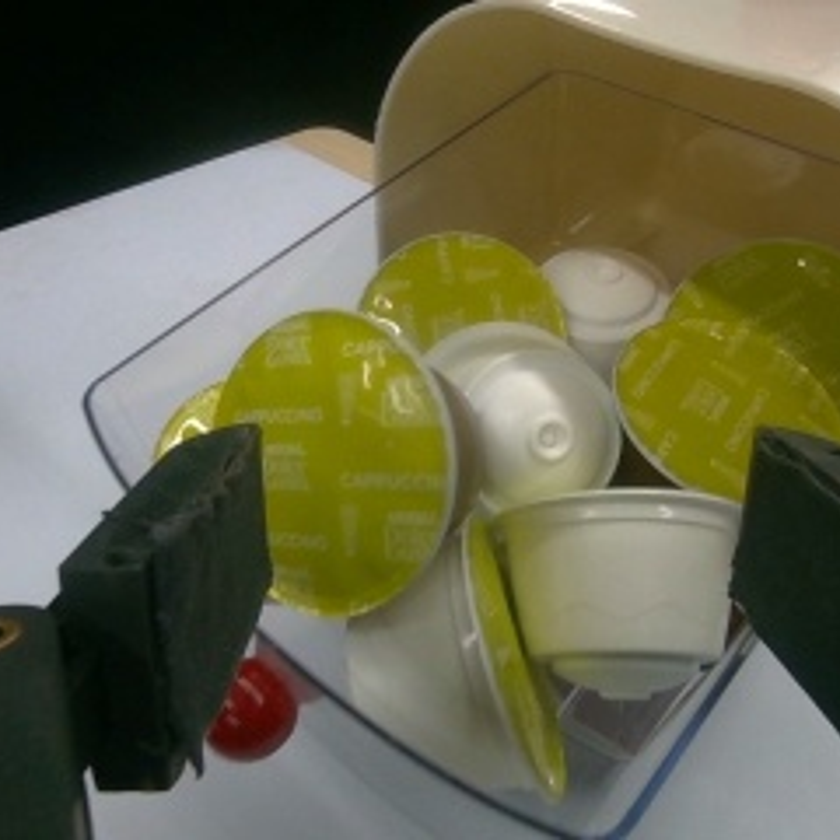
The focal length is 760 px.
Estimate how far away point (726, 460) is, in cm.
15.4
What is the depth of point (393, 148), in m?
0.18
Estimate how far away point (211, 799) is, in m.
0.23
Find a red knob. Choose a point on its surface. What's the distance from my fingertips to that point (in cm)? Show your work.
Where the fingertips would meet: pixel (492, 464), depth ≈ 11.2 cm
Red knob: pixel (253, 712), depth ≈ 12.7 cm
Forward = object depth - fingertip depth = 12.7 - 11.2 = 1.5 cm
Right of the fingertips ≈ -3.9 cm
Down from the fingertips ≈ 4.2 cm
Total distance = √(forward² + right² + down²) = √(1.5² + (-3.9)² + 4.2²) = 5.9 cm
